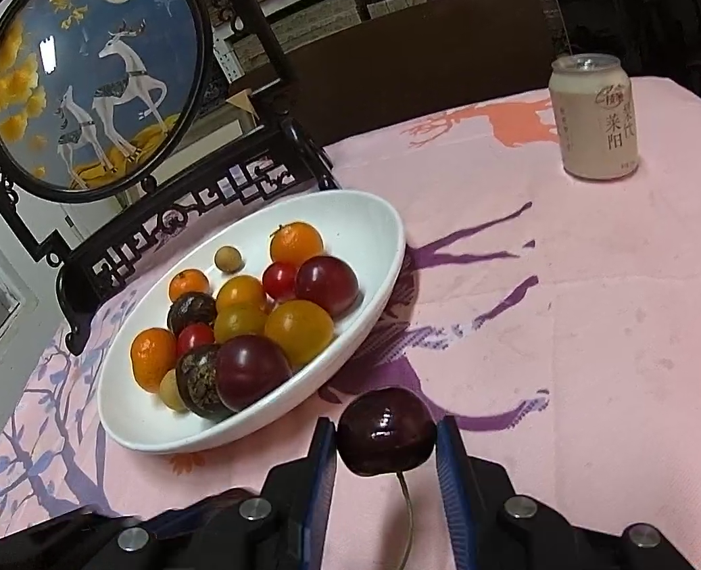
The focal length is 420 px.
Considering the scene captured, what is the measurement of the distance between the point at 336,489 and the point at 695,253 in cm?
23.3

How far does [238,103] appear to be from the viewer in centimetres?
110.5

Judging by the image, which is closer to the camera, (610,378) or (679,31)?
(610,378)

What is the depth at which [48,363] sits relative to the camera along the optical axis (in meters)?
0.455

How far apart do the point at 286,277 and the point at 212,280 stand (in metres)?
0.124

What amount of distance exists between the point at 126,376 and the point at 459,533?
29.9 centimetres

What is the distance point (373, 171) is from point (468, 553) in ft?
1.347

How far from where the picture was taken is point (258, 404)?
0.181 metres

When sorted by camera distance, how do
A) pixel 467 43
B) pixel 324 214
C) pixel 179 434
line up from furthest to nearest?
pixel 467 43, pixel 324 214, pixel 179 434

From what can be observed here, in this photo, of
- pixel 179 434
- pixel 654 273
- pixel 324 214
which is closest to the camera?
pixel 654 273

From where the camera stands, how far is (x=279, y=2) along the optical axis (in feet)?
3.093

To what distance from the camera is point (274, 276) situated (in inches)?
11.18

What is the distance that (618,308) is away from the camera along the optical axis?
178 millimetres

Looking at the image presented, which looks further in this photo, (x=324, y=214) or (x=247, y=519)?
(x=324, y=214)

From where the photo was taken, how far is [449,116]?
48.4cm

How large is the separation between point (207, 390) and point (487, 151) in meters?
0.324

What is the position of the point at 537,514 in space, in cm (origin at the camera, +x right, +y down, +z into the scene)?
(3.6, 4.5, 6.6)

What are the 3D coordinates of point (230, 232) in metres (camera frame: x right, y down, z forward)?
(-0.117, -0.052, 0.392)

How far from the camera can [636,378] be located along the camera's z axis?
0.481 feet

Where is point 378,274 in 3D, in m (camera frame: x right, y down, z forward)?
(0.017, -0.007, 0.259)

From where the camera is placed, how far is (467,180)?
1.123 feet

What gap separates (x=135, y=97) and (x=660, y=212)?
501 millimetres
